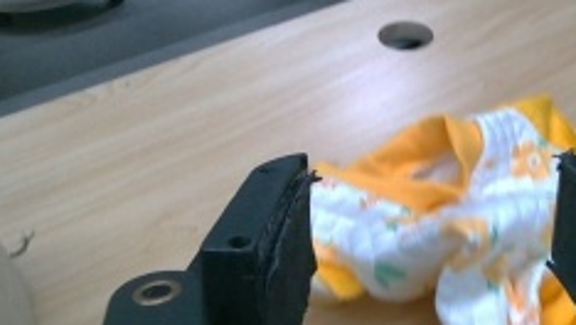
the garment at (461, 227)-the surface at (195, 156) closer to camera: garment at (461, 227)
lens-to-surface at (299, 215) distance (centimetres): 9.2
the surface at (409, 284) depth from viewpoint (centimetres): 22.2
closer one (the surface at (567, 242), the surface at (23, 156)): surface at (567, 242)
